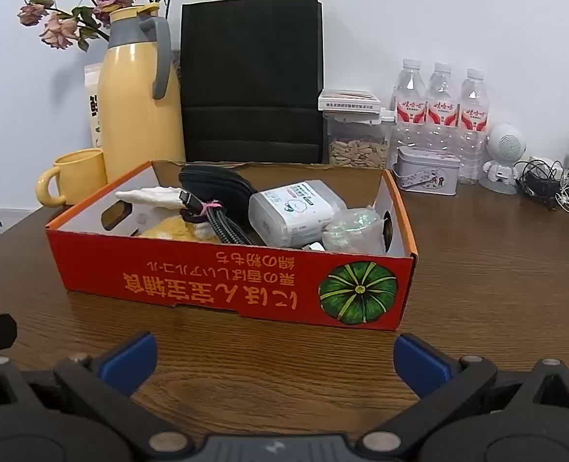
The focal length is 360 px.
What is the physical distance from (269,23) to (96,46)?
0.457 metres

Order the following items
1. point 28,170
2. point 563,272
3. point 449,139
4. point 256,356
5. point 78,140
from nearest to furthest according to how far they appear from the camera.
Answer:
point 256,356
point 563,272
point 449,139
point 78,140
point 28,170

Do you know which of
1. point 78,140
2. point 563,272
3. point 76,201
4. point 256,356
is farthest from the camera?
point 78,140

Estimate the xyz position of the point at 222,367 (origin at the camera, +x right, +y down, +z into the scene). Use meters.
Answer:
(-0.044, 0.097, 0.244)

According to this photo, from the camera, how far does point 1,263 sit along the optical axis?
1.219 ft

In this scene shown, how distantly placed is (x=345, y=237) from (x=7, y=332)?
0.883ft

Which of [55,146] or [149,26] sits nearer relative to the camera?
[149,26]

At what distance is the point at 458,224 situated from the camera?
18.58 inches

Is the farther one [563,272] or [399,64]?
[399,64]

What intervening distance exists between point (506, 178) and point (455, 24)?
1.043 feet

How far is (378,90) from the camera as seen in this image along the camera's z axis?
0.653 meters

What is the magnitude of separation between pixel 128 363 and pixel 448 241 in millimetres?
414

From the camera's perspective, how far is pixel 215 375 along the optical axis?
237 mm

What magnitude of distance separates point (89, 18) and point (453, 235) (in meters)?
0.749

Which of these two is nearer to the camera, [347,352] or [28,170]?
[347,352]

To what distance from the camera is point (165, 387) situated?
224 millimetres

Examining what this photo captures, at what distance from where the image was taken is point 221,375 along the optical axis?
238 millimetres

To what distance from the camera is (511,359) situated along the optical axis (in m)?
0.240

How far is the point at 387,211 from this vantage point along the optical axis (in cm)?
38.1

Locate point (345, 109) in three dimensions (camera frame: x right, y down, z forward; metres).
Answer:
(0.094, -0.187, 0.532)

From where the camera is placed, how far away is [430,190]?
1.896ft

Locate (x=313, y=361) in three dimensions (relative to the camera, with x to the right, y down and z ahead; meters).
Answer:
(0.021, 0.094, 0.252)

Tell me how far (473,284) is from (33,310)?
1.470 ft
